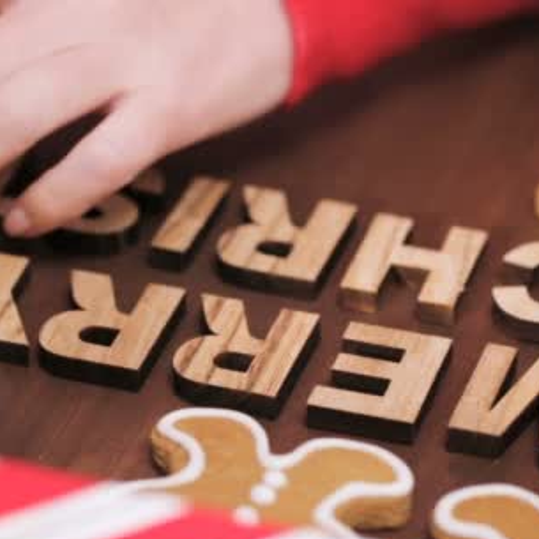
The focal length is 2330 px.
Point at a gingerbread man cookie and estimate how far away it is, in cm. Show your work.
Pixel: (274, 479)
Endpoints: (154, 451), (409, 501)
Size in pixels = sqrt((409 - 154)^2 + (501 - 451)^2) = 260 px
Actual size ≈ 6.7 cm
Distance from the camera = focal length * actual size / size in pixels = 2330 * 6.7 / 260 = 60.0 cm
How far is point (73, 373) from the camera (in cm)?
64.2
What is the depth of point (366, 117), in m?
0.752
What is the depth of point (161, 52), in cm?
70.5
